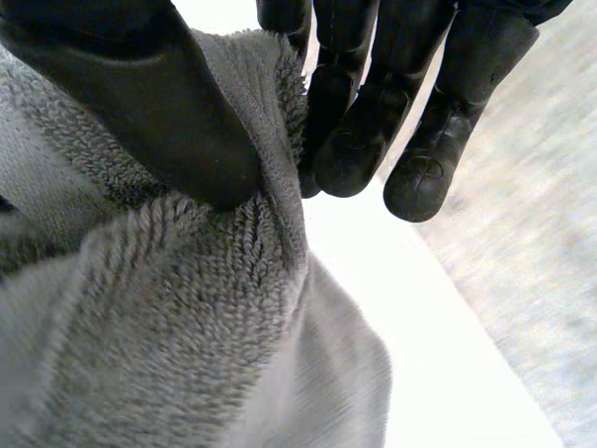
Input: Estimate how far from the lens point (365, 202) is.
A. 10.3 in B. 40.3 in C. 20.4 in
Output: C.
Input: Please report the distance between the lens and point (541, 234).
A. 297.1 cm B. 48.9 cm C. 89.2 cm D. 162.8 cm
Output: B.
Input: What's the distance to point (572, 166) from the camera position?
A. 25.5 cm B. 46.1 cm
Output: B.
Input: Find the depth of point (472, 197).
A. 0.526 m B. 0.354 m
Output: A.
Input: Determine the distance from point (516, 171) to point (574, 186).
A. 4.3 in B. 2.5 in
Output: B.
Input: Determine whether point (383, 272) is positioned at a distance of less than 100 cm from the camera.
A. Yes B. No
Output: A.
